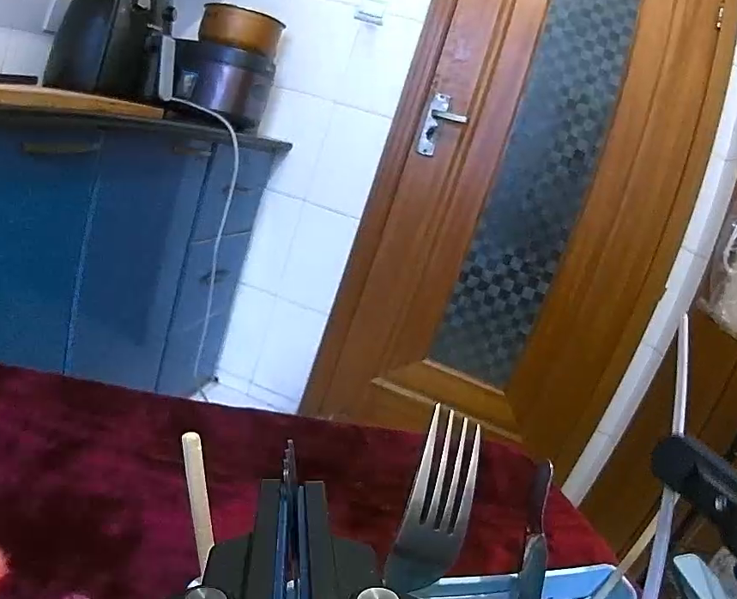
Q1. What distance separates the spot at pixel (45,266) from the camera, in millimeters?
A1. Depth: 683 mm.

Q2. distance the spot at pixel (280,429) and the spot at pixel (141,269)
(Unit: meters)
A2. I get 0.687 m.

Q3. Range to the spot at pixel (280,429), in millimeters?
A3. I'd say 420 mm.

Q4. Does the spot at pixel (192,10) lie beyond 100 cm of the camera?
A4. Yes

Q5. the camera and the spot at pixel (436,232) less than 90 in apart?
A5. Yes

